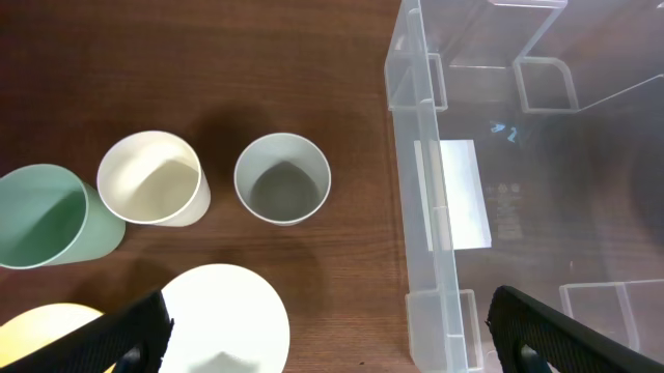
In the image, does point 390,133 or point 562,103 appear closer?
point 390,133

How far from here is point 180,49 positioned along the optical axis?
39.0 cm

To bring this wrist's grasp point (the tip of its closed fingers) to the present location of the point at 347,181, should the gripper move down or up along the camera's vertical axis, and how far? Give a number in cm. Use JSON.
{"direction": "up", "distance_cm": 4.0}

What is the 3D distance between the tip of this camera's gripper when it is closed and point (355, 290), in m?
0.253

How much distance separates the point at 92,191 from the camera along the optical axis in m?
0.268

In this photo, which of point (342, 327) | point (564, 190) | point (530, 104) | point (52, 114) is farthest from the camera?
point (530, 104)

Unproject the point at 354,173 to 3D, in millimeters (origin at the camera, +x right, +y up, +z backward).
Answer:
(23, 15, -371)

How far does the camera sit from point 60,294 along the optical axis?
0.308 m

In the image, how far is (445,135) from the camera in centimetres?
39.4

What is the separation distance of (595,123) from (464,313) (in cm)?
29.1

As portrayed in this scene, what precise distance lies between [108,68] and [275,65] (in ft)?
0.609

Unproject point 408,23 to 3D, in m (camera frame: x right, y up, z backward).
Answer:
(0.065, 0.142, -0.288)

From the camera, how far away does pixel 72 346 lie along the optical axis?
0.063 meters

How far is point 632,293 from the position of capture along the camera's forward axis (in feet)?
1.202

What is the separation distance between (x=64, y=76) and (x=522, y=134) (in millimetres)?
529

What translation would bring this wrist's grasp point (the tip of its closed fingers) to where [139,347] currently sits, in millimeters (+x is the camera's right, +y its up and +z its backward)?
(-46, -5, 14)

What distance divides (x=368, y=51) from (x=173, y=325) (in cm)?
36.7

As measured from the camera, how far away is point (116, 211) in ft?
0.831

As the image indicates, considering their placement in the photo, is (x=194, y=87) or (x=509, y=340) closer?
(x=509, y=340)

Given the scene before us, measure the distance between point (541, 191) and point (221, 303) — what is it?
1.204 ft

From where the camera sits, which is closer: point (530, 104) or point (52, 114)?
point (52, 114)

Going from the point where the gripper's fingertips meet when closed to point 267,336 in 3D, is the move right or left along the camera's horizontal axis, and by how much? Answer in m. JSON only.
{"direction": "left", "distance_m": 0.059}

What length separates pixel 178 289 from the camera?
0.285 metres

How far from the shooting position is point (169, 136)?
0.272m

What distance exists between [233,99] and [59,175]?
0.180 meters

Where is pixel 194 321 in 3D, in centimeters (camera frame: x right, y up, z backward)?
(-12.6, -12.2, -30.4)

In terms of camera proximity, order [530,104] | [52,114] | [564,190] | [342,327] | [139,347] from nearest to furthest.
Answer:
1. [139,347]
2. [342,327]
3. [52,114]
4. [564,190]
5. [530,104]
